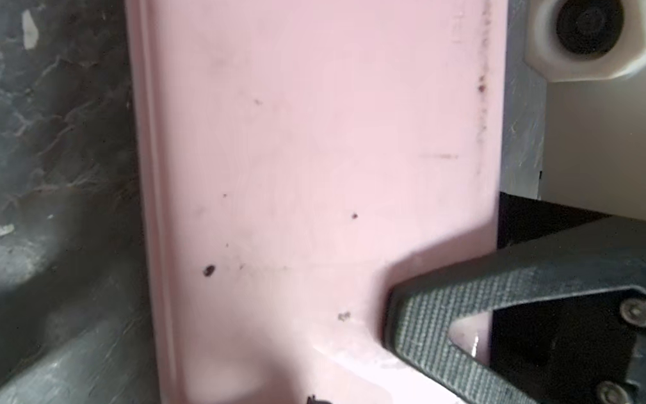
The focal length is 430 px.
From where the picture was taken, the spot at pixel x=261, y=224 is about 8.7 centimetres away.
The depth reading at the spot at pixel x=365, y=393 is 10.9 centimetres.
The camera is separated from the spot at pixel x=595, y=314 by 12.1 centimetres.
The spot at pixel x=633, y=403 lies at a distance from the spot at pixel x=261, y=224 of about 9.5 centimetres.
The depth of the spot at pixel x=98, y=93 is 9.2 centimetres.
